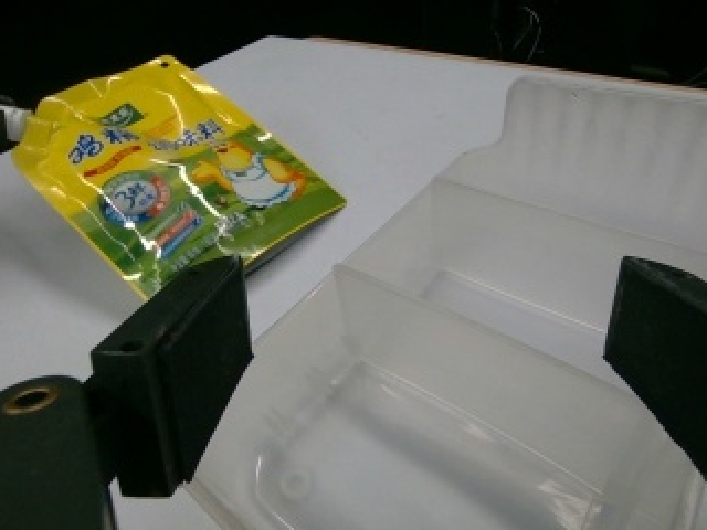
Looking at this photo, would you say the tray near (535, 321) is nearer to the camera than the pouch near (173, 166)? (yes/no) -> Yes.
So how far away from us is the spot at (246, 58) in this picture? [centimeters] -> 63.0 cm.
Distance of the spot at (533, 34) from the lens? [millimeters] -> 1755 mm.
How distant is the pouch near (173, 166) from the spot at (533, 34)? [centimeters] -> 182.8 cm.
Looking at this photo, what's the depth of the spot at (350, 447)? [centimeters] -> 20.5 cm.
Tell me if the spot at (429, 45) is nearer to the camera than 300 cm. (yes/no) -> Yes.
